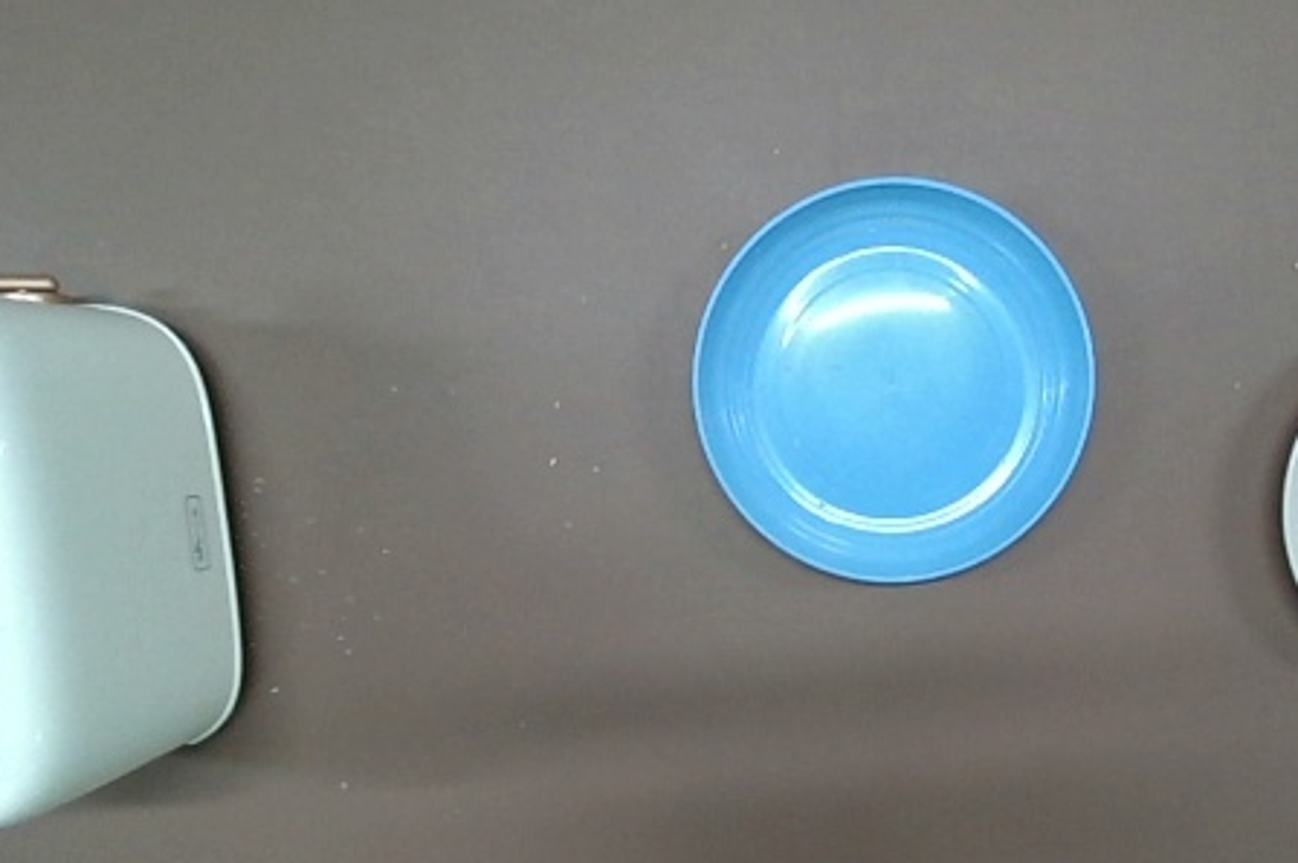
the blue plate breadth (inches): 7.8
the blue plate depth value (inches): 22.3
